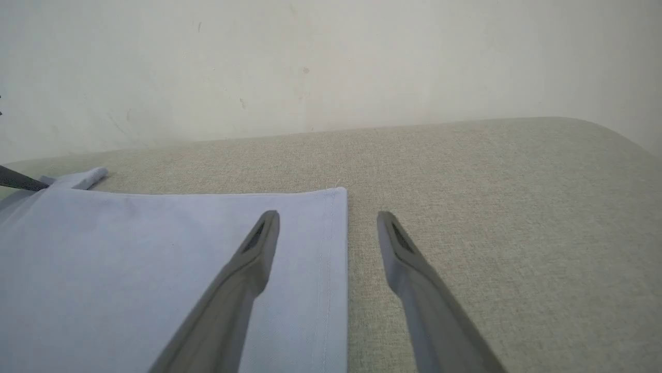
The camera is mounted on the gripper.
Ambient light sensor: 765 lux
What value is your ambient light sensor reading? The ambient light sensor is reading 765 lux.
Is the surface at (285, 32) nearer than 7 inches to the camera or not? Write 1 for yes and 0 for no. 0
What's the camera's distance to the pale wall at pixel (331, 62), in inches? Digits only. 17.6
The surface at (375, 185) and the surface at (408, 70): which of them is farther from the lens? surface at (408, 70)
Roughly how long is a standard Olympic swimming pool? A standard Olympic swimming pool is 50 metres long.
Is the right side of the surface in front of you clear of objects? Yes, the right side of the surface is clear.
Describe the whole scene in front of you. A pale bluish piece of cloth lies flat on the left part of a speckled, greyish-beige surface, with a plain light wall behind it. Two grey gripper fingers reach in from the bottom, and part of something dark shows at the left edge.
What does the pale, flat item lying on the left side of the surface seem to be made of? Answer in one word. Fabric
